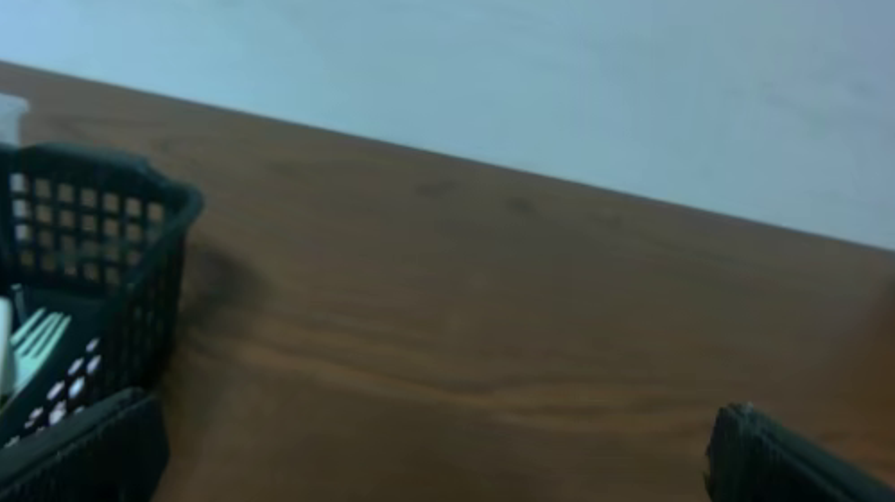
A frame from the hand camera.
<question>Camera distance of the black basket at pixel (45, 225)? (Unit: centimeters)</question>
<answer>31.3cm or so.</answer>
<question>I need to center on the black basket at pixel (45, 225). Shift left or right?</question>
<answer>Left, no doubt.</answer>
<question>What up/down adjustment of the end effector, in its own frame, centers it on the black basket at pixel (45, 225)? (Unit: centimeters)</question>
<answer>Shift 5.6cm down.</answer>
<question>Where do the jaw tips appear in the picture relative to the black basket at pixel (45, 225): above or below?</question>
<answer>The jaw tips appear below the black basket at pixel (45, 225) in the picture.</answer>
